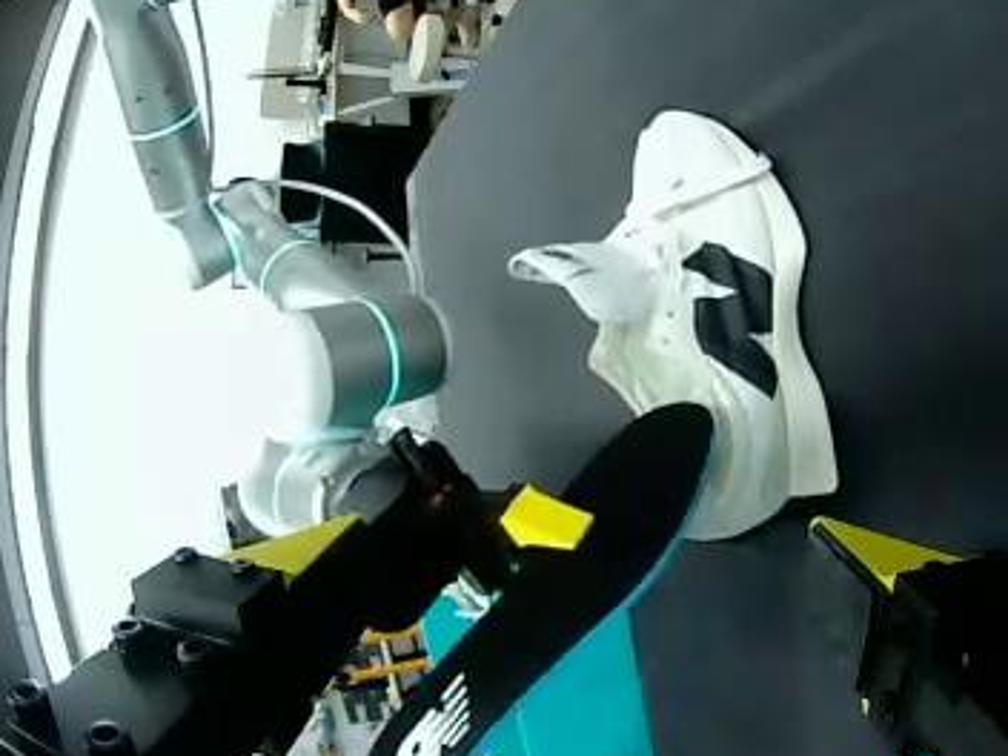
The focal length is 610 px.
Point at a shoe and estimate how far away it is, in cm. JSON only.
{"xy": [714, 330], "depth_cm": 34.1}
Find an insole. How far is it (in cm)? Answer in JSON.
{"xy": [536, 602], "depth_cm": 24.4}
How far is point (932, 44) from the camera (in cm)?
27.5
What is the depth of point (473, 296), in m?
0.894
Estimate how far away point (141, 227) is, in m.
2.700
